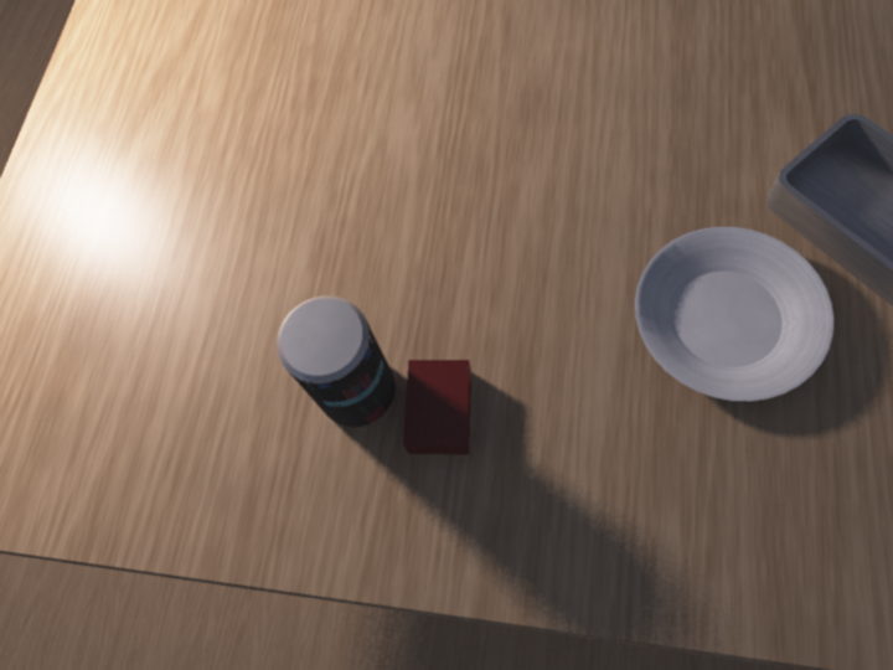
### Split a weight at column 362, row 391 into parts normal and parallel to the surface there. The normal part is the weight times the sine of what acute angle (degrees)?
0

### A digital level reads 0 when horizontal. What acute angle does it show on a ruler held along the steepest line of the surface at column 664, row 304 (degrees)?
28

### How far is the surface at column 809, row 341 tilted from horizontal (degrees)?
30

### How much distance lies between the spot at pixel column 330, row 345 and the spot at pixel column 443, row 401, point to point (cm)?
12

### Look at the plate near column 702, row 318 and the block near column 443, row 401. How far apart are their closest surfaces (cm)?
14

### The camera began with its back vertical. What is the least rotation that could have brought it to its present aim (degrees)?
67

